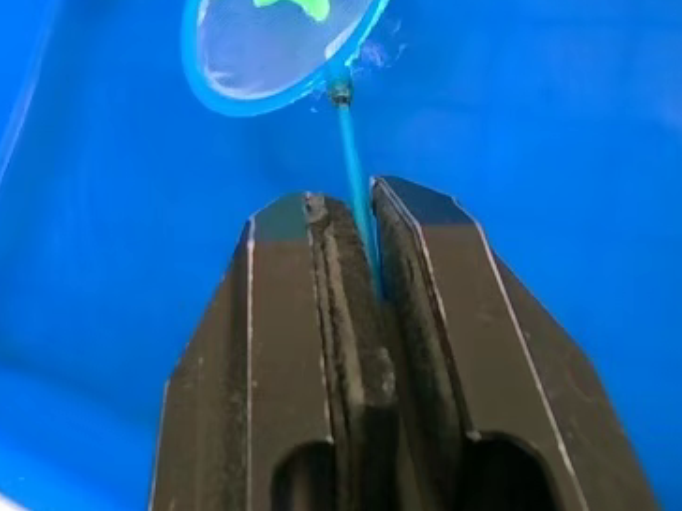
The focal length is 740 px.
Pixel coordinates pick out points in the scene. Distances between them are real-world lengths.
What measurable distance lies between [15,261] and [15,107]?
0.206 ft

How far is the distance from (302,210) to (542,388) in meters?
0.033

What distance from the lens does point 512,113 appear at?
7.64 inches

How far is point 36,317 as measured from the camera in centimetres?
25.0

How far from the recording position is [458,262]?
0.231 ft

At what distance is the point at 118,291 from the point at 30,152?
0.081m

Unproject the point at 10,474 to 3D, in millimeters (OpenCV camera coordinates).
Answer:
(-77, 51, 170)

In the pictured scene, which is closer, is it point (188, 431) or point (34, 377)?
point (188, 431)

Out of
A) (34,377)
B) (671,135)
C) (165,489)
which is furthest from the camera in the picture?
(34,377)

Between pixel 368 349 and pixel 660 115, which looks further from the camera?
pixel 660 115

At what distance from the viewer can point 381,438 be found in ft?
0.205

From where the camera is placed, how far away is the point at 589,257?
179mm

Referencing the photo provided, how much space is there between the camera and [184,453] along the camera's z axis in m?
0.058

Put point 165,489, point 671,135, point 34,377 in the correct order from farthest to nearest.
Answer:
point 34,377 > point 671,135 > point 165,489

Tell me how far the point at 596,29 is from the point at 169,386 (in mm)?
165

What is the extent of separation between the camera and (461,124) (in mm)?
199

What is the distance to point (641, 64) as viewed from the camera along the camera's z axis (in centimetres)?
18.2

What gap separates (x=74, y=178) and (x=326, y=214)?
20.3 cm

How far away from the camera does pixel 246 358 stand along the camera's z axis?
0.205ft

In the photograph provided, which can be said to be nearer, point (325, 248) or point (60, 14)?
point (325, 248)

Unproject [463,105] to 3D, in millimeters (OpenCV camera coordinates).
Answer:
(34, -41, 200)

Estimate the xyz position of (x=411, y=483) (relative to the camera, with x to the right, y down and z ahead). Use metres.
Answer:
(0.006, 0.019, 0.064)
